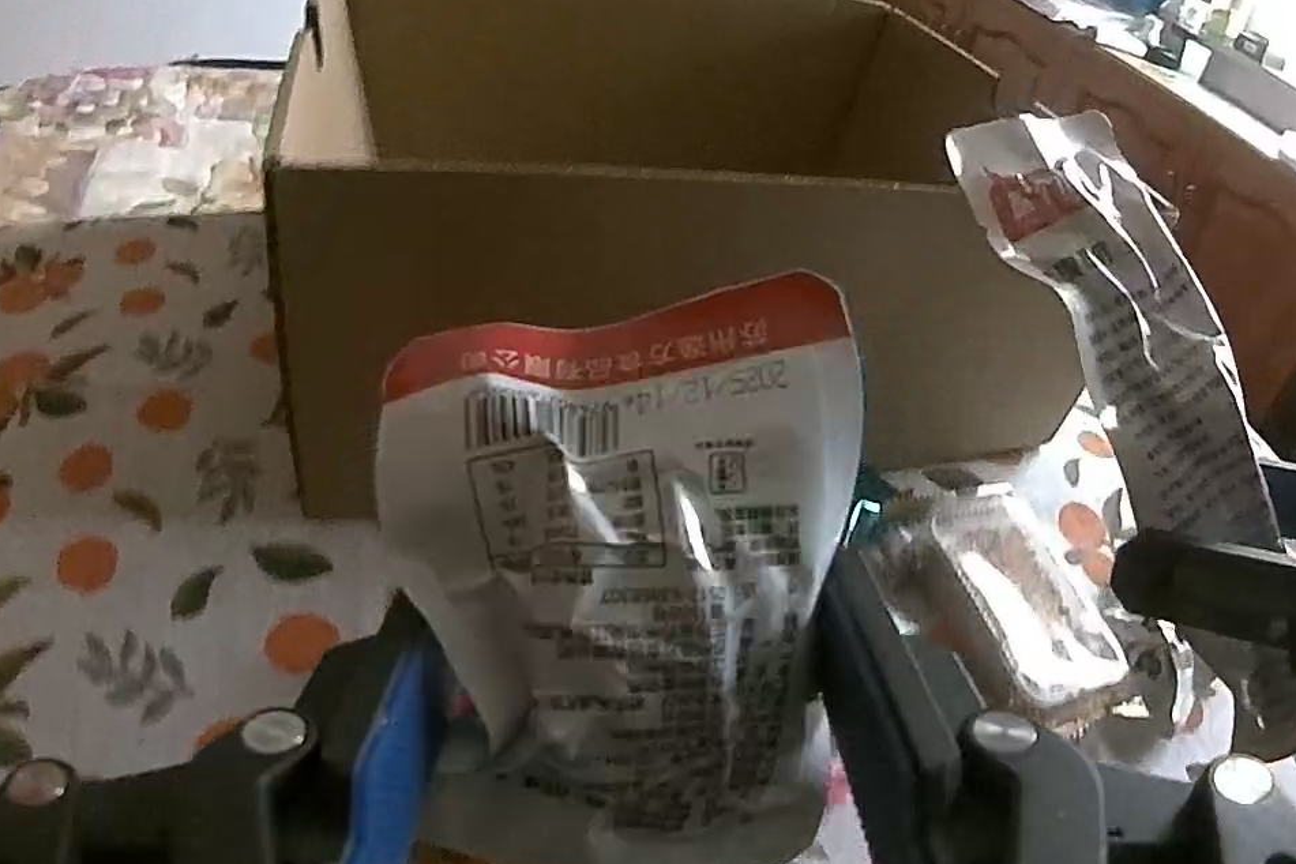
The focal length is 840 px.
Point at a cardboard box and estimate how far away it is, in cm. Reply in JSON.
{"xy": [538, 138], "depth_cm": 42.4}
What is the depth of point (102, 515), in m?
0.222
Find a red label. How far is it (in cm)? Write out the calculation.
Position in the image: (788, 310)
Edge pixels: (385, 382), (843, 305)
Apparent size = √((843 - 385)² + (382 - 305)²) = 464 px
Real size ≈ 6.4 cm
Distance from the camera = focal length × real size / apparent size = 840 × 6.4 / 464 = 11.6 cm
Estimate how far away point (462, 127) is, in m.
0.408
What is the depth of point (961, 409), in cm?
29.6
